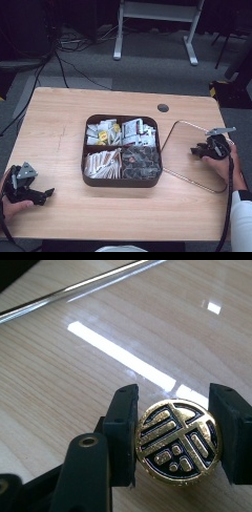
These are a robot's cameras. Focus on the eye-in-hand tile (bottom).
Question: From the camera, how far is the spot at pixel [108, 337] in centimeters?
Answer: 14.2 cm

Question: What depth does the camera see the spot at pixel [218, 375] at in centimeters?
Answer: 12.3 cm

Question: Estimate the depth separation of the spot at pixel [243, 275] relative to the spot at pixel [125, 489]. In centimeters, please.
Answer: 4.3 cm

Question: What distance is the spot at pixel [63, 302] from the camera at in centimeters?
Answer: 15.8 cm

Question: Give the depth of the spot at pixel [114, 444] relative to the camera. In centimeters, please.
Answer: 7.0 cm

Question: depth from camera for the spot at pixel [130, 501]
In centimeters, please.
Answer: 10.4 cm

